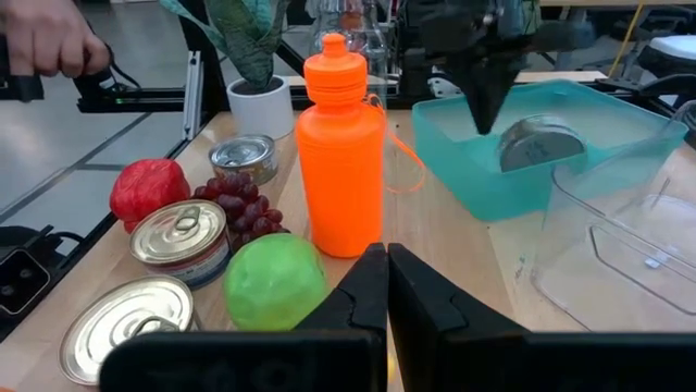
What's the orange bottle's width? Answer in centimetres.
6.8 cm
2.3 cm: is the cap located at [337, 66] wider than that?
Yes
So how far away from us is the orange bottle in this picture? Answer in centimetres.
26.8 cm
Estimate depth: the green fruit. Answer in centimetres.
23.8 cm
